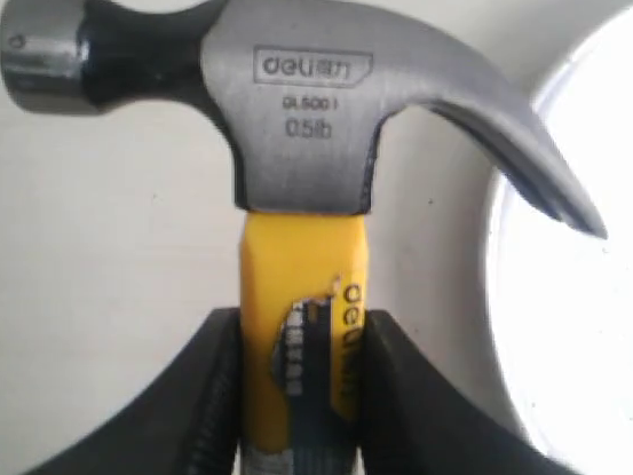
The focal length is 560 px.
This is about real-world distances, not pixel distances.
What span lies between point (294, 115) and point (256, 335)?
0.131ft

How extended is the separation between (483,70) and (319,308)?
48mm

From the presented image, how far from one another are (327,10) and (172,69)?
2.6 cm

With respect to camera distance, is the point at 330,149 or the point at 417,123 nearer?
the point at 330,149

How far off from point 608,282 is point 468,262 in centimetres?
4.7

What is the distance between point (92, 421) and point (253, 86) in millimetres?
133

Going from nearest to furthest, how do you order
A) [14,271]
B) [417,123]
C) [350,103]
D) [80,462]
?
[80,462], [350,103], [14,271], [417,123]

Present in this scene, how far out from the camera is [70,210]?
17.7 cm

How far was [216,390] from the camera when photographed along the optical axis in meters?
0.087

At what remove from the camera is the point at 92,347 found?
17.5 centimetres

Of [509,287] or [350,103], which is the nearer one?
[350,103]

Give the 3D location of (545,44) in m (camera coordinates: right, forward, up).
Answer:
(0.082, 0.201, 0.069)

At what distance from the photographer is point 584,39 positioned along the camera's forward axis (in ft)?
0.605

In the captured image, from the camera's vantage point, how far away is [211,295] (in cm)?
18.1

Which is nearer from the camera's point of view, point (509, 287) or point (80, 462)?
point (80, 462)

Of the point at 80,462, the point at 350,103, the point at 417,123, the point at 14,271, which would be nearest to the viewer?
the point at 80,462

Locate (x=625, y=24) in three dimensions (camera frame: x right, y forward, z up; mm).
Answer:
(101, 186, 70)

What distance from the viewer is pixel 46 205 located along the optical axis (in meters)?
0.176

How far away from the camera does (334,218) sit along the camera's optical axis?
97 millimetres

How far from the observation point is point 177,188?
0.596ft

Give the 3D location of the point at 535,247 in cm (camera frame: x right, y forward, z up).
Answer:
(7.1, 18.8, -0.3)

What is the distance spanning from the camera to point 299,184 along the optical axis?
94mm

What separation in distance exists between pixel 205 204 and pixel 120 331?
4.7 cm
